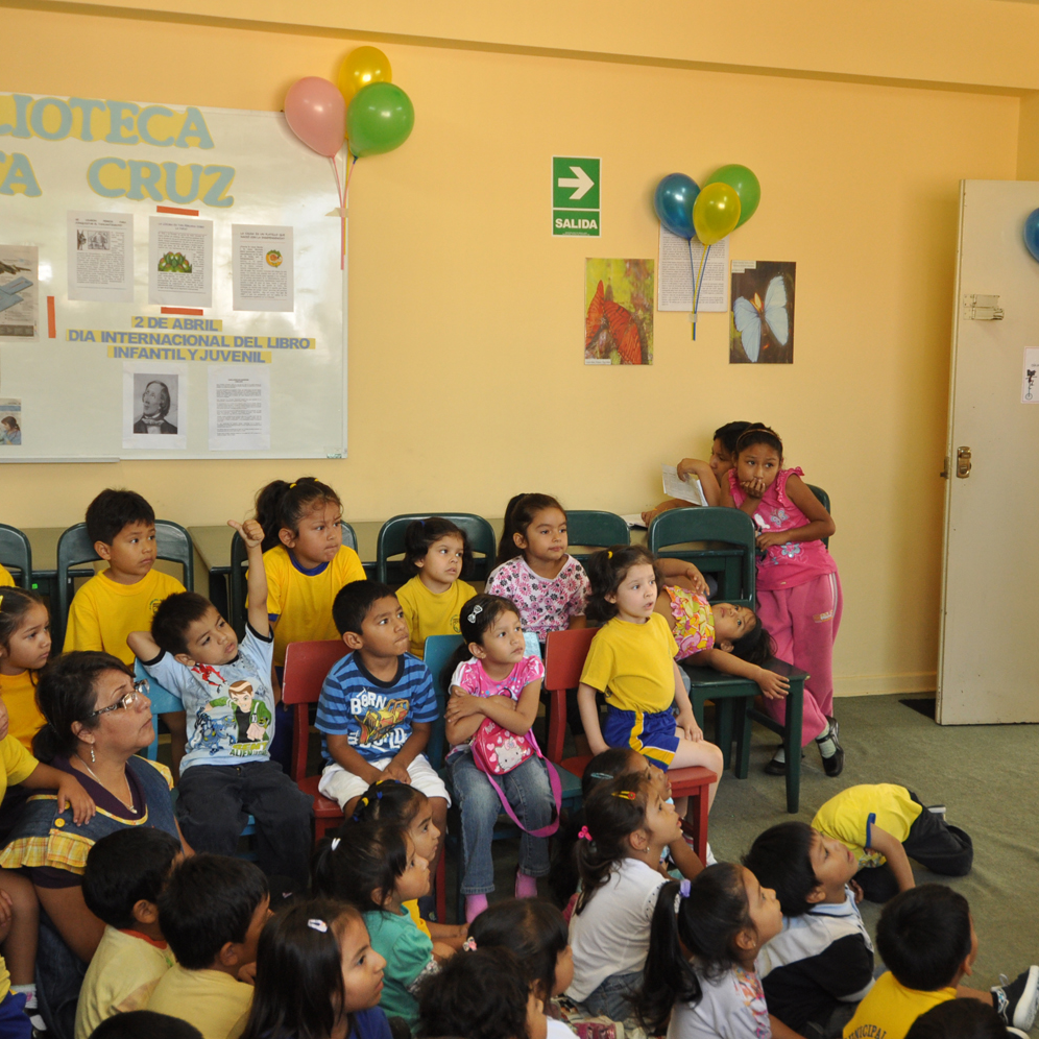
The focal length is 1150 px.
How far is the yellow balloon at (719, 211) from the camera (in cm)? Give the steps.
Edges: (712, 183), (712, 244)
True span ≈ 23.9 cm
Span in the image = 244 - 183 = 61 px
Depth = focal length * true span / span in the image = 1150 * 23.9 / 61 = 450.6 cm
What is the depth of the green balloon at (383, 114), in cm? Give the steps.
Edges: (378, 81), (378, 154)
True span ≈ 25.5 cm
Span in the image = 154 - 81 = 73 px
Depth = focal length * true span / span in the image = 1150 * 25.5 / 73 = 401.7 cm
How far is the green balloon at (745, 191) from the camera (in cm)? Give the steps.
Edges: (718, 168), (751, 217)
True span ≈ 23.2 cm
Span in the image = sqrt((751 - 718)^2 + (217 - 168)^2) = 59 px
Depth = focal length * true span / span in the image = 1150 * 23.2 / 59 = 452.2 cm
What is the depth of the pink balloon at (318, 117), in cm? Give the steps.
Edges: (316, 76), (317, 152)
True span ≈ 27.1 cm
Span in the image = sqrt((317 - 316)^2 + (152 - 76)^2) = 76 px
Depth = focal length * true span / span in the image = 1150 * 27.1 / 76 = 410.1 cm
